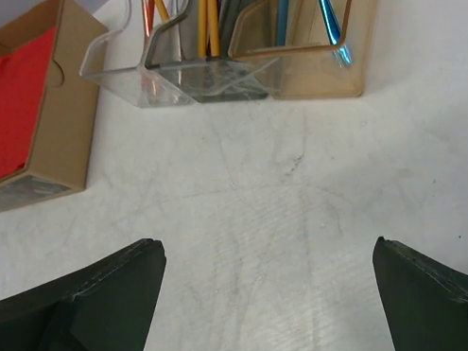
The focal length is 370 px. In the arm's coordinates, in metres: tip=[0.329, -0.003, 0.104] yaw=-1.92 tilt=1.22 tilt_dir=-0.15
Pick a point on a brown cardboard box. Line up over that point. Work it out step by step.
Brown cardboard box: pixel (55, 170)
Going straight down, the gripper lands at: (342, 268)
Error right in the picture ≈ -0.262 m
Error up in the picture ≈ 0.098 m
Picture right, in the arm's axes = (cos(yaw), sin(yaw)) = (cos(-1.92), sin(-1.92)) = (-0.342, -0.940)
Picture up, in the arm's axes = (-sin(yaw), cos(yaw)) = (0.940, -0.342)
Move = error right × picture right + error up × picture up = -0.262 × (-0.342, -0.940) + 0.098 × (0.940, -0.342) = (0.182, 0.213) m
Goal = tip + move = (0.329, -0.003) + (0.182, 0.213) = (0.511, 0.210) m
Length of the move = √(0.182² + 0.213²) = 0.280 m
Lined up to begin with (within 0.02 m)? 0.280 ≥ 0.02, so no
